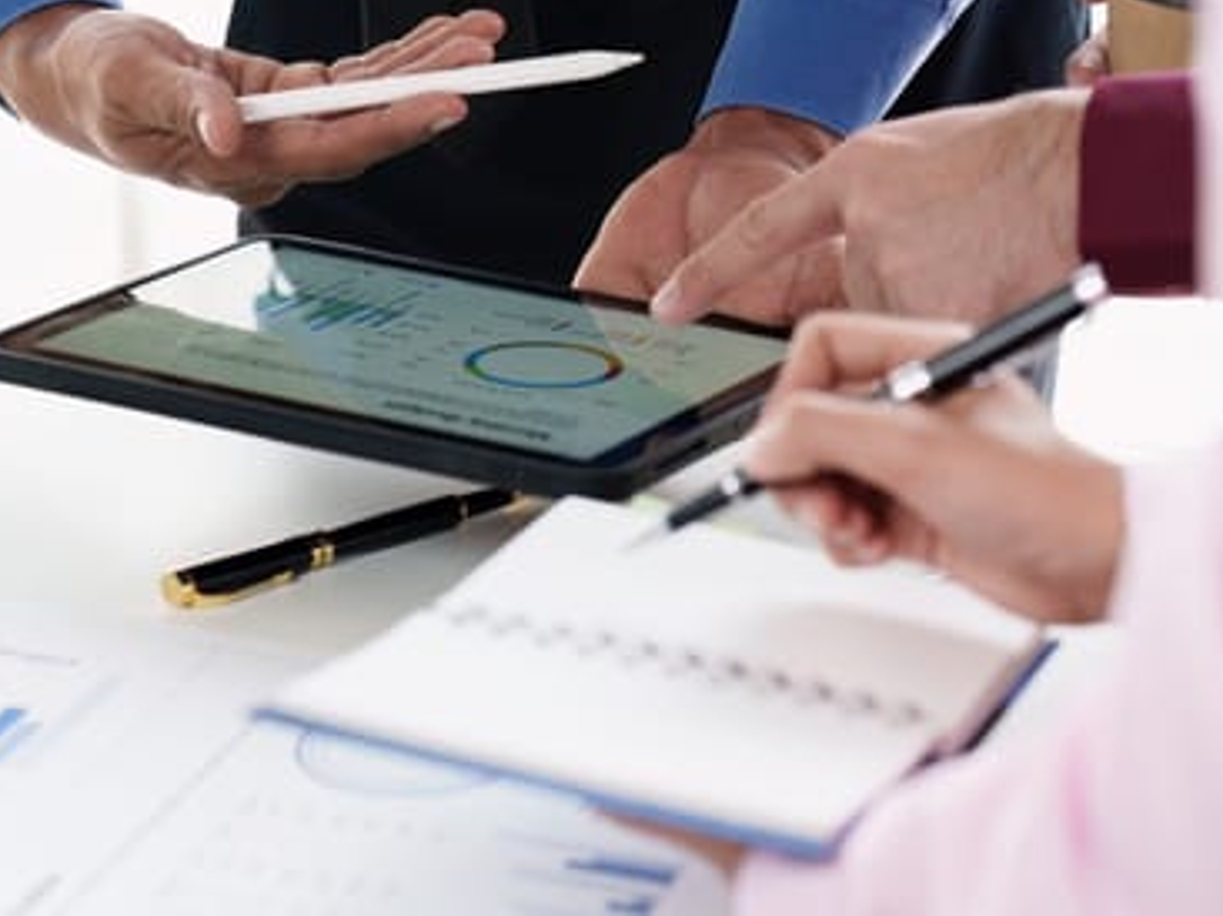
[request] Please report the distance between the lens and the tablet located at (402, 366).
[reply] 136.6 cm.
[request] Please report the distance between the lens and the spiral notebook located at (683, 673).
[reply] 108.9 cm.
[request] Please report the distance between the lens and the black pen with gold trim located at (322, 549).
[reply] 130.8 cm.
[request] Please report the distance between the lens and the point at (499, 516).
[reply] 135.1 cm.
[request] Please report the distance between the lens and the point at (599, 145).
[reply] 176.4 cm.
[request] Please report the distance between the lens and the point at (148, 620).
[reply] 127.1 cm.
